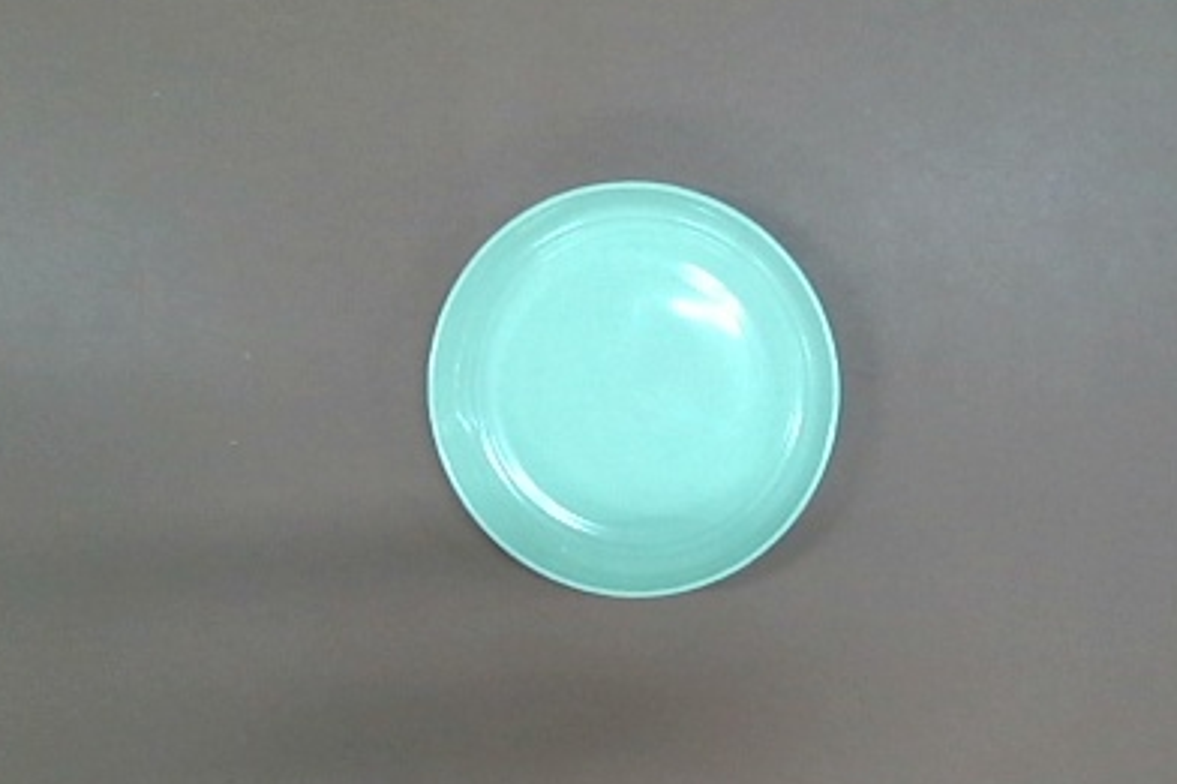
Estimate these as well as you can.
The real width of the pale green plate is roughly 196 millimetres.
